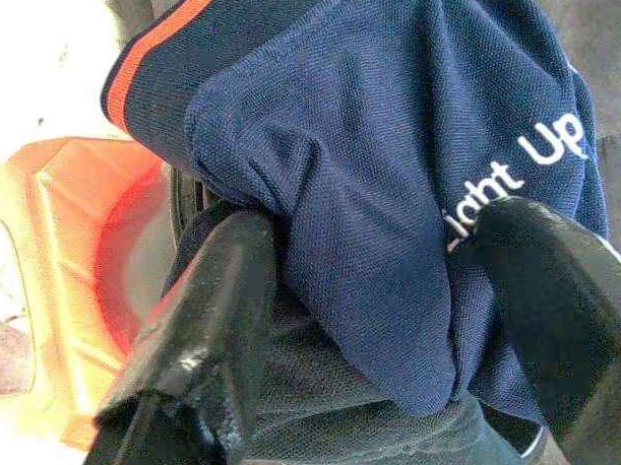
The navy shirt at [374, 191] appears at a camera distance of 9.9 centimetres.
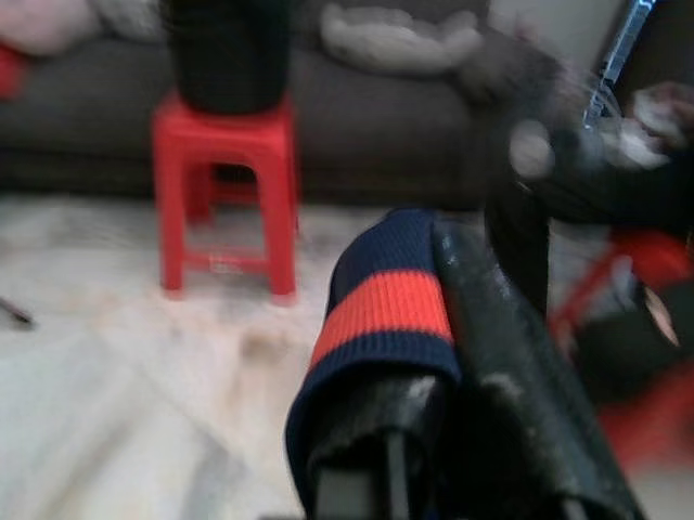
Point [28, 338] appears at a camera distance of 93.4 centimetres.
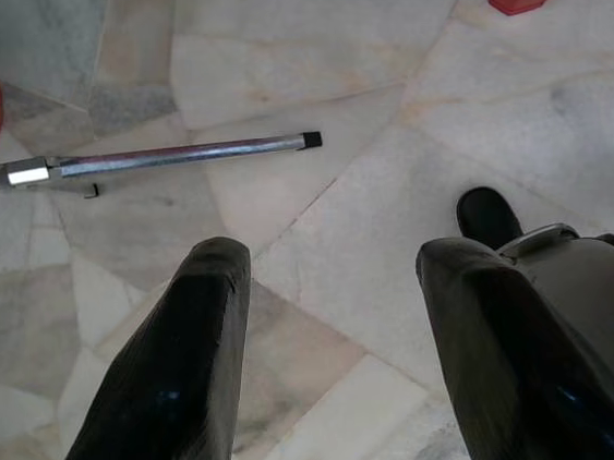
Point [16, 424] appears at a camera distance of 91.1 centimetres.
